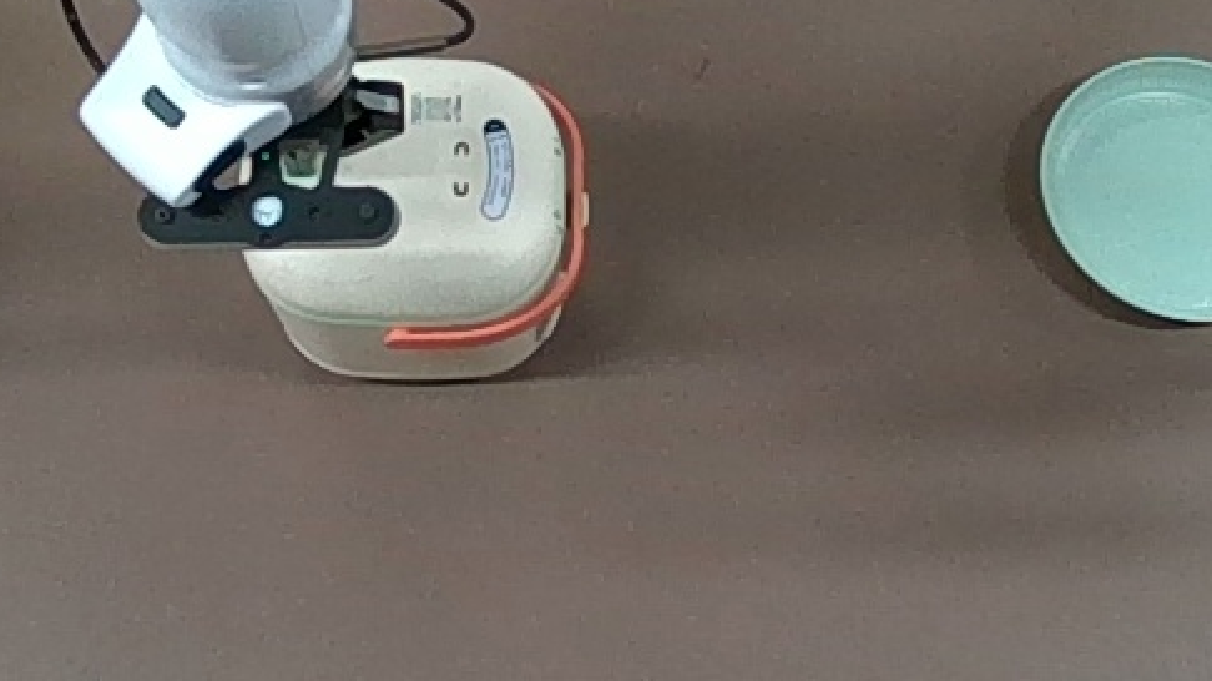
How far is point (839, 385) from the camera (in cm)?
110.9
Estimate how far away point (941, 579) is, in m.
1.064
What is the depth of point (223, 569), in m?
1.079
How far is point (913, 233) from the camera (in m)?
1.148
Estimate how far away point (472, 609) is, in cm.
106.2
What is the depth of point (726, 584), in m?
1.063
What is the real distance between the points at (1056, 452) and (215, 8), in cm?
70.6
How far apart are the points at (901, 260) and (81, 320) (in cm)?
57.2
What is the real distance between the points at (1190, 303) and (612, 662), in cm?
46.3
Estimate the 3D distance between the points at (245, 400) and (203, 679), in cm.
18.7
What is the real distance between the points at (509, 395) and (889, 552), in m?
0.268
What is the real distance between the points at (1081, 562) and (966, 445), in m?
0.103
